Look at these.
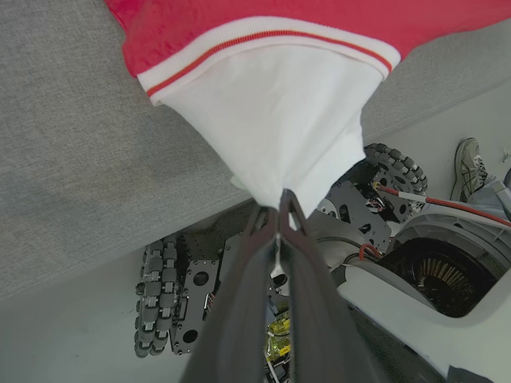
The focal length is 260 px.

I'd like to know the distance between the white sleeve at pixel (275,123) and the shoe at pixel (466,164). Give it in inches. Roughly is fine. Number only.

48

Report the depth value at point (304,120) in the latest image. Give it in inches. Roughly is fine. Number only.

5

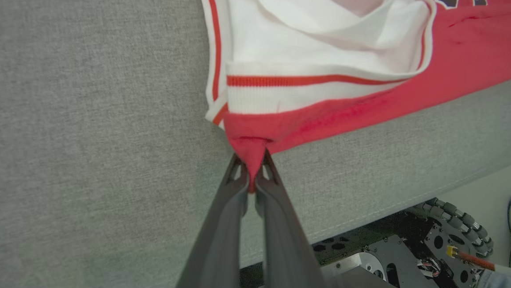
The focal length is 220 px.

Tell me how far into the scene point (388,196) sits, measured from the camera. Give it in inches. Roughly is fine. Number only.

7

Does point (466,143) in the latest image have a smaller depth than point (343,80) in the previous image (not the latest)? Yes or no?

No.

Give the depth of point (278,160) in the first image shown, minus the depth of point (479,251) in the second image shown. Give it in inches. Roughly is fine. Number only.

-13

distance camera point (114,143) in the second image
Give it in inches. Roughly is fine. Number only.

5

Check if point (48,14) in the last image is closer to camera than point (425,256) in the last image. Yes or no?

Yes.

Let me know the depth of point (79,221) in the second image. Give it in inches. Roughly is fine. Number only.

5

